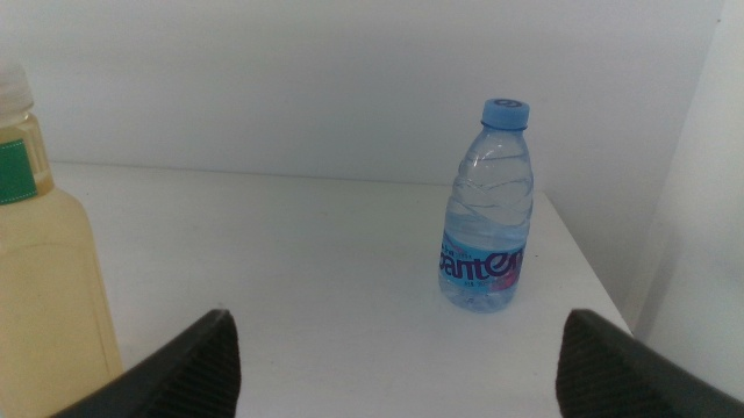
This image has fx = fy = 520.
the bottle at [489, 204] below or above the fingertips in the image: above
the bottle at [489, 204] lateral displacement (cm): right by 7.5
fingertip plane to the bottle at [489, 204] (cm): 24.7
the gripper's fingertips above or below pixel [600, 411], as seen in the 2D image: above
